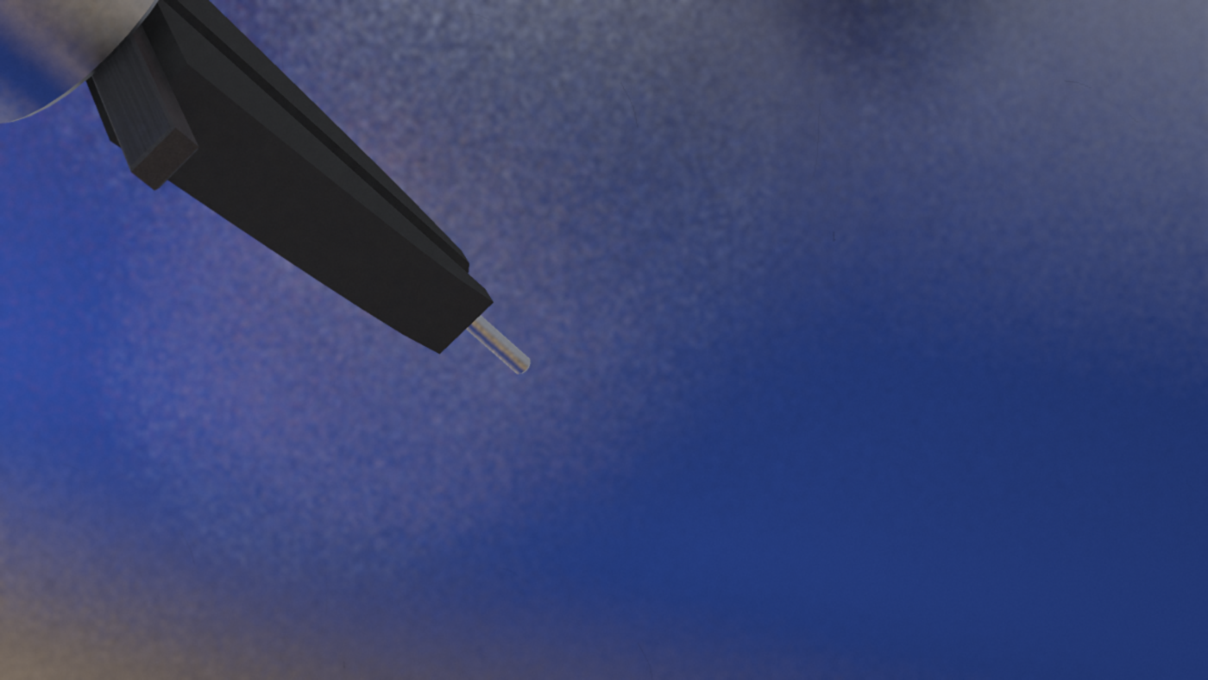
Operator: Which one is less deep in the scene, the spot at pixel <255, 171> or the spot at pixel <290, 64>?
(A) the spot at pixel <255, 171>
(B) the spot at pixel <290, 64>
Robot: (A) the spot at pixel <255, 171>
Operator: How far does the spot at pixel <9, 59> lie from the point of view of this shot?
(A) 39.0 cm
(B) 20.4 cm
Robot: (A) 39.0 cm
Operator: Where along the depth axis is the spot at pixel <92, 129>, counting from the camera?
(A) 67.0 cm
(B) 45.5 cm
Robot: (A) 67.0 cm
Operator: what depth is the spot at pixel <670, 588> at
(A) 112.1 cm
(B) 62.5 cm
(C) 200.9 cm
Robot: (B) 62.5 cm
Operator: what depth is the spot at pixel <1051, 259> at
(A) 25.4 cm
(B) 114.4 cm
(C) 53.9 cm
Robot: (C) 53.9 cm
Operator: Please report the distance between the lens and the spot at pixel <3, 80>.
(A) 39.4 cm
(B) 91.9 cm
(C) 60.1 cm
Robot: (A) 39.4 cm
